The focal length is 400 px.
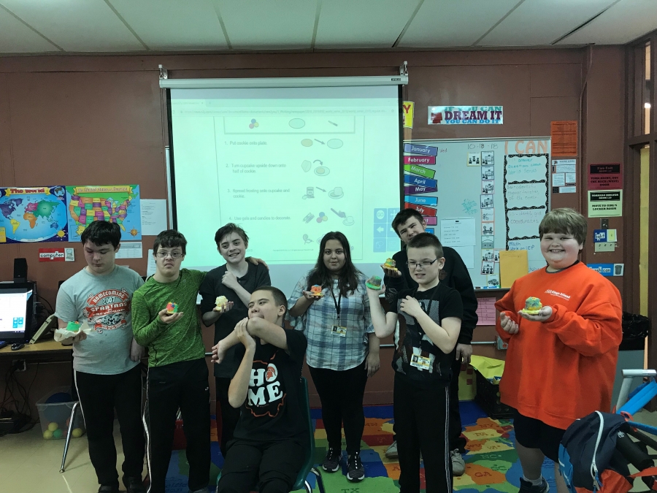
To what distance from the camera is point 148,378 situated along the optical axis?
2.20 metres

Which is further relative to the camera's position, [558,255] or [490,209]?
[490,209]

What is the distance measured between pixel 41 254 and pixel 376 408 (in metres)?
3.17

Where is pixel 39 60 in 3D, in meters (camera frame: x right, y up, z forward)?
(-2.41, 1.55, 3.32)

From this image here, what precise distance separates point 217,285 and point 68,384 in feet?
7.07

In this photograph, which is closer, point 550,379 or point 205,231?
point 550,379

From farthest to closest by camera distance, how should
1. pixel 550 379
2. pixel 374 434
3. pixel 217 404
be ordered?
pixel 374 434 > pixel 217 404 > pixel 550 379

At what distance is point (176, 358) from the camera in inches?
87.1

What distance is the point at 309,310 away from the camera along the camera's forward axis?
248 centimetres

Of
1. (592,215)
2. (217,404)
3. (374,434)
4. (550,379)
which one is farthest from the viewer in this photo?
(592,215)

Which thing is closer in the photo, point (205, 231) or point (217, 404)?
point (217, 404)

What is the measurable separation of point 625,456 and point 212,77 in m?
3.51

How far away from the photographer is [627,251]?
3564 millimetres

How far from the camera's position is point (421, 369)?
1.82 metres

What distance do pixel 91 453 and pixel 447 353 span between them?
2114mm

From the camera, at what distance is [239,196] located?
131 inches

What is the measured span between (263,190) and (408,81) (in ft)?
5.07

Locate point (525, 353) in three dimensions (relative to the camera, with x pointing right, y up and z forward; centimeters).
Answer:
(91, -49, 183)

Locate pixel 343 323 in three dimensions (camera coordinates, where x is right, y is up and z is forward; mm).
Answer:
(90, -463, 2400)

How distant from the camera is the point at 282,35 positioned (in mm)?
3105

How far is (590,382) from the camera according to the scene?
170 cm

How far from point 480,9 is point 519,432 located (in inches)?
106

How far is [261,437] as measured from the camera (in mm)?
1799
